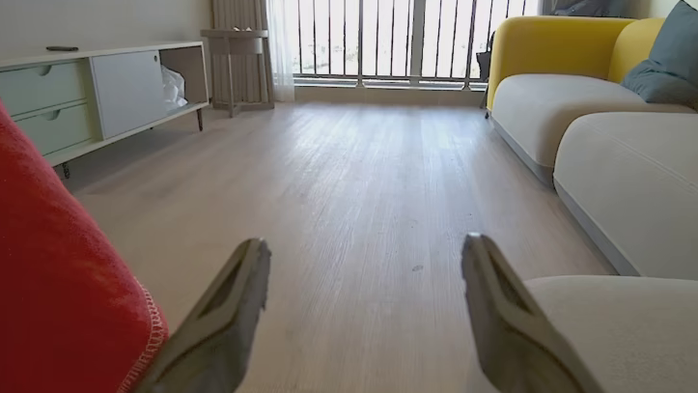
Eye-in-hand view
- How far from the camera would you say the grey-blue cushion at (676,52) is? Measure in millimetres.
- Approx. 1649 millimetres
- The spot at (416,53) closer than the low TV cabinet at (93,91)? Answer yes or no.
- No
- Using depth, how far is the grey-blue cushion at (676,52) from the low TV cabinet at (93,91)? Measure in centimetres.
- Approx. 211.7 centimetres
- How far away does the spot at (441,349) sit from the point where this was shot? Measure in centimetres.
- Approx. 96.5 centimetres
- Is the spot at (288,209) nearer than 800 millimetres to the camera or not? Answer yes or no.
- No
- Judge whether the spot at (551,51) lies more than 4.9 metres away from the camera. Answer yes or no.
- No
